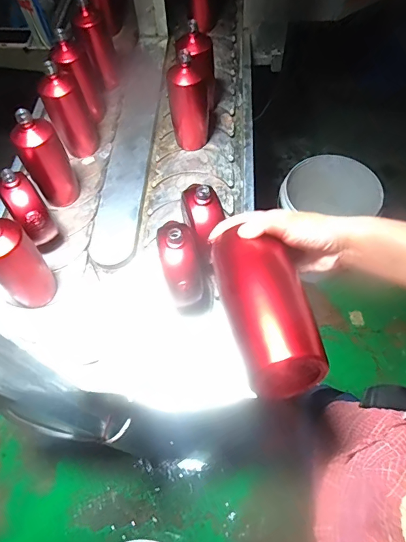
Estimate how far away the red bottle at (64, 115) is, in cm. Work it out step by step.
Edges: (46, 60), (90, 156)
Physical span ≈ 22.8 cm
Apparent span = √((90 - 46)² + (156 - 60)²) = 106 px
Focal length ≈ 400 px
Distance = focal length × physical span / apparent span = 400 × 22.8 / 106 = 86.0 cm
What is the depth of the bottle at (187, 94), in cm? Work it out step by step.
Edges: (183, 49), (195, 151)
Physical span ≈ 21.7 cm
Apparent span = √((195 - 183)² + (151 - 49)²) = 103 px
Distance = focal length × physical span / apparent span = 400 × 21.7 / 103 = 84.3 cm
